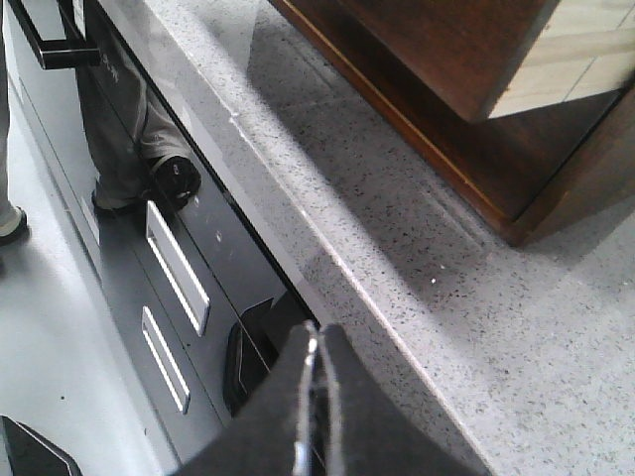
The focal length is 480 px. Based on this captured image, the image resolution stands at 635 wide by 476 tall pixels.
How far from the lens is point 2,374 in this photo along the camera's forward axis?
1.008m

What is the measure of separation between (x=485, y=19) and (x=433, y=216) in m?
0.165

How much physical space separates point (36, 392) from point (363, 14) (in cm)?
107.6

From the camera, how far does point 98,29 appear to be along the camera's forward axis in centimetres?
58.9

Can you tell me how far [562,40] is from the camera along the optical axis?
0.590 ft

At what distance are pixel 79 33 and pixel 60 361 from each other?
28.29 inches

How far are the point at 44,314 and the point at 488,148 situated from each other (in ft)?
3.680

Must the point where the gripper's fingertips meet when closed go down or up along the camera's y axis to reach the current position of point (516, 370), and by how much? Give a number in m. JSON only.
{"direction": "down", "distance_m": 0.043}

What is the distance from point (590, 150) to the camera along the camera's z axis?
26.6cm

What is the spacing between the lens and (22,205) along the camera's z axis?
1.304 metres

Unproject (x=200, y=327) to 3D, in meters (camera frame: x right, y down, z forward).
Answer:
(-0.139, 0.115, 0.560)

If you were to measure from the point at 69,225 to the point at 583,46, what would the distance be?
134.5 cm

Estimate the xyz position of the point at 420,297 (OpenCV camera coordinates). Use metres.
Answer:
(0.056, 0.039, 0.275)

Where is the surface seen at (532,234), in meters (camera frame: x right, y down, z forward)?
(0.136, 0.004, 0.315)

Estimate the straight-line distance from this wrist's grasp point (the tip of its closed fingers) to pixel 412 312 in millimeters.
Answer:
157

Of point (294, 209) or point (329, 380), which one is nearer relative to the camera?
point (329, 380)

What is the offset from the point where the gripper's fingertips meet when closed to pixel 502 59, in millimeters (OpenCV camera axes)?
(64, -92, 57)

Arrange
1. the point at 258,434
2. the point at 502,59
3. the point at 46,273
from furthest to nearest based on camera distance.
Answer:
the point at 46,273 → the point at 502,59 → the point at 258,434

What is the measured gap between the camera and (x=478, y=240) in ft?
1.051

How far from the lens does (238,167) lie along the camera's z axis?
13.53 inches

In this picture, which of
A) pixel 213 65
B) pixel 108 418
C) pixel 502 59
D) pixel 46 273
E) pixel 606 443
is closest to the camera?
pixel 502 59

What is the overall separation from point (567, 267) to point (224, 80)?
27.5cm

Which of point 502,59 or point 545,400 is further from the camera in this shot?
point 545,400

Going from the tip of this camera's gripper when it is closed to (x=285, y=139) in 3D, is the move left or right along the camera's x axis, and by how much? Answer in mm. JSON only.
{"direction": "left", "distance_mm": 26}

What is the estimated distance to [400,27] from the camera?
8.16 inches

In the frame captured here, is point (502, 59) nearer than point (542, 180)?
Yes

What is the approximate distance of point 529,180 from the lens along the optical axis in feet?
0.990
